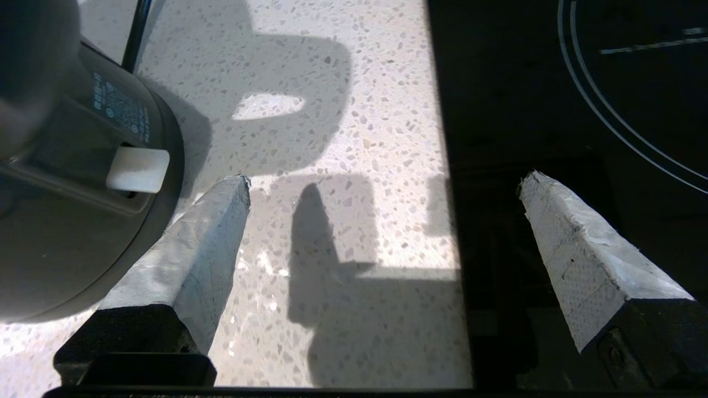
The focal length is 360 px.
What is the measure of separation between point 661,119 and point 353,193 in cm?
14.1

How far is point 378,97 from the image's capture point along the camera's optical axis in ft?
0.614

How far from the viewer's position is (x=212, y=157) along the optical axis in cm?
19.1

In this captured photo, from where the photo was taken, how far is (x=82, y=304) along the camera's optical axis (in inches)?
6.59

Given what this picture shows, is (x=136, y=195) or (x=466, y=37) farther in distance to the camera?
(x=466, y=37)

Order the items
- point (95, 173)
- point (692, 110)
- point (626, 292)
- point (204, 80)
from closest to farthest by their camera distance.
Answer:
point (626, 292) < point (95, 173) < point (692, 110) < point (204, 80)

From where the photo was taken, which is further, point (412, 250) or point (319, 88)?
point (319, 88)

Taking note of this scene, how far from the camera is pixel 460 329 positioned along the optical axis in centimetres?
14.7

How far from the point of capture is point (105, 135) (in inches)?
5.26

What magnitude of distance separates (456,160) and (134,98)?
0.149 m

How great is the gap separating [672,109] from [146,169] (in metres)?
0.224

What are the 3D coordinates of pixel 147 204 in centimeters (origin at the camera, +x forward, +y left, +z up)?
(16.1, 9.4, -0.1)

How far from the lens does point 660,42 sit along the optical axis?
169 mm

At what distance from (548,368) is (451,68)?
0.459 ft

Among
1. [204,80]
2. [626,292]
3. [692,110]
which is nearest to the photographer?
[626,292]

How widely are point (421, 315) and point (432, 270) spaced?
0.019 meters

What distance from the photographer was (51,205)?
12.1 centimetres

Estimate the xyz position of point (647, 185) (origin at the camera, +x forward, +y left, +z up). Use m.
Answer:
(0.150, -0.123, 0.007)

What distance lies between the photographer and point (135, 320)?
0.229ft

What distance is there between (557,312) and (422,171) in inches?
3.20

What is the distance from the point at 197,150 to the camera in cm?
19.4

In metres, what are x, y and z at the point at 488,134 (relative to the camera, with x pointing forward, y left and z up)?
(0.167, -0.061, 0.032)

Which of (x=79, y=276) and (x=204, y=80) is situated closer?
(x=79, y=276)
